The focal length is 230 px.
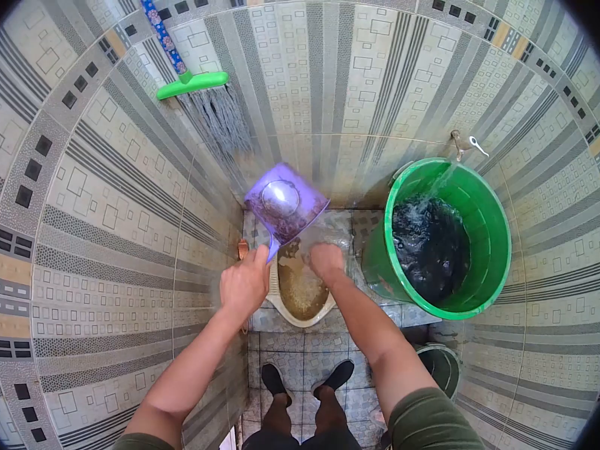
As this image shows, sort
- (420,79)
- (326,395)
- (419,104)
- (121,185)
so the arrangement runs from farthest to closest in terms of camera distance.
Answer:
(326,395), (419,104), (420,79), (121,185)

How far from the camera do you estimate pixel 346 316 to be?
41.9 centimetres

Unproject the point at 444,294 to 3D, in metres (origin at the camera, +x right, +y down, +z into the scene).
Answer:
(0.542, 0.251, 0.706)

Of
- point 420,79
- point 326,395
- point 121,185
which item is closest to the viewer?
point 121,185

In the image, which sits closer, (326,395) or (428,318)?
(326,395)

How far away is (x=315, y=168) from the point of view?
2.728 ft

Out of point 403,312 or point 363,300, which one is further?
point 403,312

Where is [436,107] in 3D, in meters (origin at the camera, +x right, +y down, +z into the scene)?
(0.371, -0.317, 0.483)

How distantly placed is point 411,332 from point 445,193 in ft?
3.25

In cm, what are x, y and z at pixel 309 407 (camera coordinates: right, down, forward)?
(7.1, 105.6, 103.1)

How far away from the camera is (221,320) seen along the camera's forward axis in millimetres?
349

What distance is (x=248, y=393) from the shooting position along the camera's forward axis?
1.07m

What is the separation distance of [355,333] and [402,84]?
553mm

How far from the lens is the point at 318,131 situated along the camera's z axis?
0.63 m

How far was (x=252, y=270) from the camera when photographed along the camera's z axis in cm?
39.0

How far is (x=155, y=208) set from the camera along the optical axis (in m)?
0.46

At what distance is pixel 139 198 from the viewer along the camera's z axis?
1.311 feet

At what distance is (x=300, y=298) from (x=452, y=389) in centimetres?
93.3

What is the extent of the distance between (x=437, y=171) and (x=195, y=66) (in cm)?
77.0

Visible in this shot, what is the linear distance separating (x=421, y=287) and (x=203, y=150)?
35.64 inches

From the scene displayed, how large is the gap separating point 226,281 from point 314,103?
0.46 metres

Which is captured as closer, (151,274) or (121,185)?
(121,185)

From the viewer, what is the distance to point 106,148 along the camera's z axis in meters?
0.28
